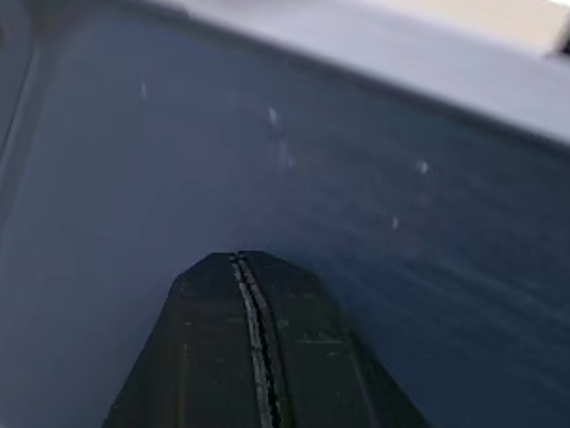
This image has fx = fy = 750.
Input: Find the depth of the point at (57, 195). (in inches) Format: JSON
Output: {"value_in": 4.5}
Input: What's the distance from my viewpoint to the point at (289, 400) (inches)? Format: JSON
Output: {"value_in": 2.6}
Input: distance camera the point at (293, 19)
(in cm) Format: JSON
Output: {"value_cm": 10.4}
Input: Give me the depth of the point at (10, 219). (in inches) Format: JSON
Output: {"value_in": 4.6}
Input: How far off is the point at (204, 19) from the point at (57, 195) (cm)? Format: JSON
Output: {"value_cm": 3.6}
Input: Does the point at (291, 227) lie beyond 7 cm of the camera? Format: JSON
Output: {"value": true}
